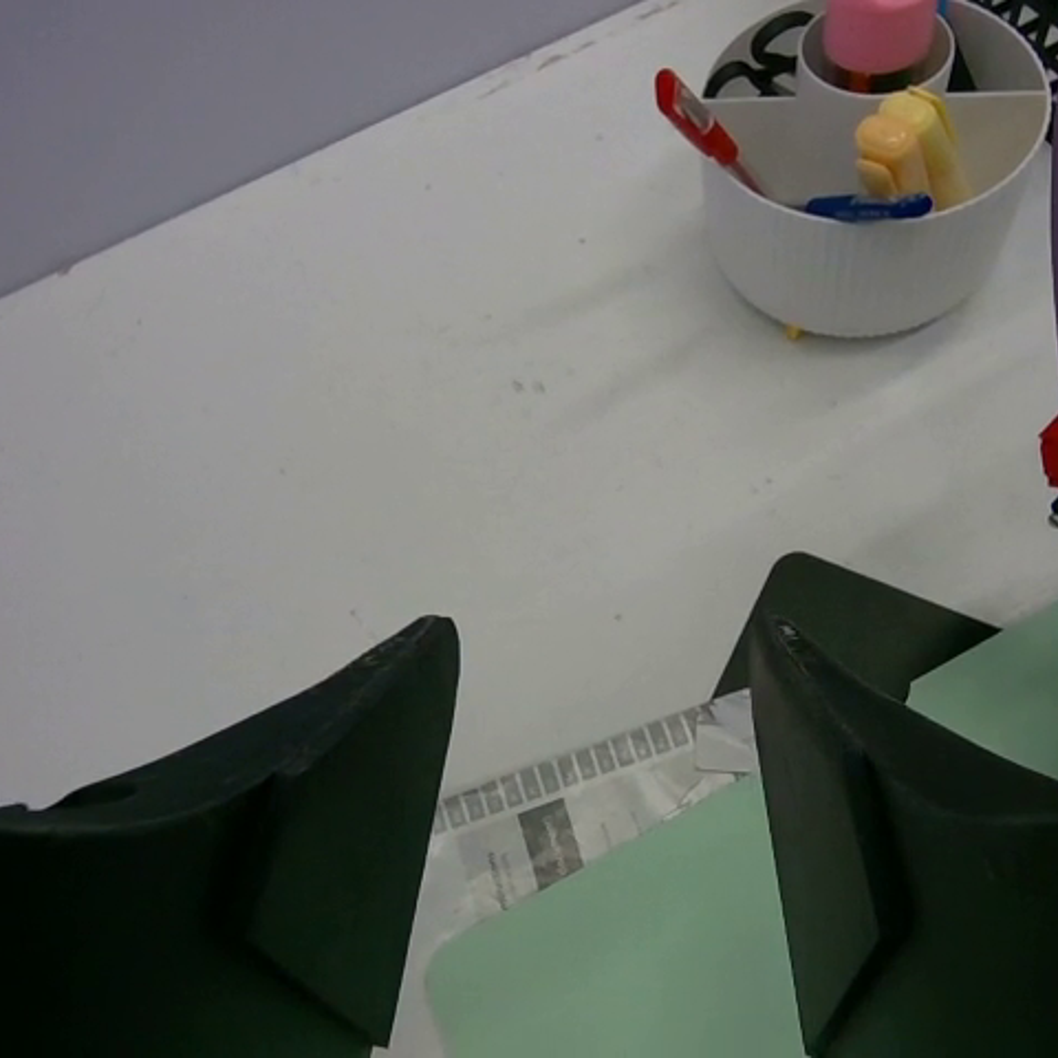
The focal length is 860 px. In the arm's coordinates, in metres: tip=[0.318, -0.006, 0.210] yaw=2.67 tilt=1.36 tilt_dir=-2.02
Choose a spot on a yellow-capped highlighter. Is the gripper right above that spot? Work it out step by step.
Yellow-capped highlighter: pixel (915, 109)
Going straight down, the gripper lands at: (691, 824)
Gap right in the picture ≈ 0.099 m
Gap up in the picture ≈ 0.226 m
Picture right, in the arm's axes = (cos(yaw), sin(yaw)) = (cos(2.67), sin(2.67)) = (-0.891, 0.454)
Picture up, in the arm's axes = (-sin(yaw), cos(yaw)) = (-0.454, -0.891)
Move = gap right · picture right + gap up · picture up = 0.099 · (-0.891, 0.454) + 0.226 · (-0.454, -0.891) = (-0.191, -0.156) m
Goal = tip + move = (0.318, -0.006) + (-0.191, -0.156) = (0.127, -0.162) m
Distance to move = √((-0.191)² + (-0.156)²) = 0.247 m
Lined up (within 0.02 m)? 0.247 ≥ 0.02, so no
